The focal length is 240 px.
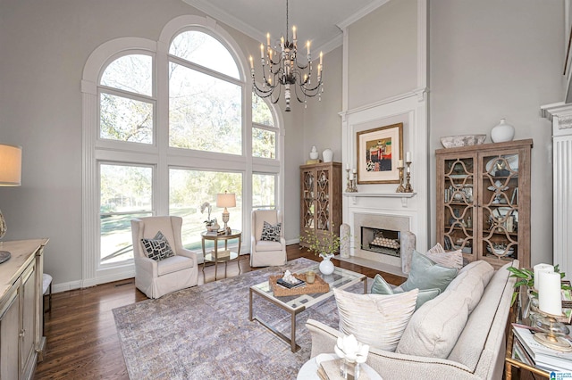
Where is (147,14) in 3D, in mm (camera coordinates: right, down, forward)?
(-2279, -2880, 4012)

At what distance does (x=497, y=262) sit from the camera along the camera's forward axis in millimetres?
3344

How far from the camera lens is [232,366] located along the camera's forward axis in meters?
1.95

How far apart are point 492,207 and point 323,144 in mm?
3574

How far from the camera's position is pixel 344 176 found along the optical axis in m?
5.19

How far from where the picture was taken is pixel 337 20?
5.12m

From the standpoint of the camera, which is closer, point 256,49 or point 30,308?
point 30,308

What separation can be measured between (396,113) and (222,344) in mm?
4398

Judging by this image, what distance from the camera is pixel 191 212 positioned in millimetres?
4617

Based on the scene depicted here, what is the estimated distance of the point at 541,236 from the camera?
3.22 m

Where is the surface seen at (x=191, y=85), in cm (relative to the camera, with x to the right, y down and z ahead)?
(-178, -198, 461)

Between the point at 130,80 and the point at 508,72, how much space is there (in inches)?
223

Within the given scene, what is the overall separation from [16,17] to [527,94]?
22.0 ft

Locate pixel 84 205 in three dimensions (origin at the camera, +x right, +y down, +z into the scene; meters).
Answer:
(-2.84, 0.22, 3.45)

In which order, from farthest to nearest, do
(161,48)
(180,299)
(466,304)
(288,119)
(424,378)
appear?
(288,119) → (161,48) → (180,299) → (466,304) → (424,378)

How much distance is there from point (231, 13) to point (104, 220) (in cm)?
451

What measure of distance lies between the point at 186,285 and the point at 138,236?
0.94 m

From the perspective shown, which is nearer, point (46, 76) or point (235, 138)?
point (46, 76)

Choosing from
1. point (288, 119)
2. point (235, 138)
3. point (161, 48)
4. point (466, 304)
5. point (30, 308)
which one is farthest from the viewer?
point (288, 119)

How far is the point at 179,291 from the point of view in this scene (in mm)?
3295

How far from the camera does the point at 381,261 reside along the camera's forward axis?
4664 millimetres

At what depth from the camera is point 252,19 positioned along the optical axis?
5023 mm

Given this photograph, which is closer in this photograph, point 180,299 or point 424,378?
point 424,378
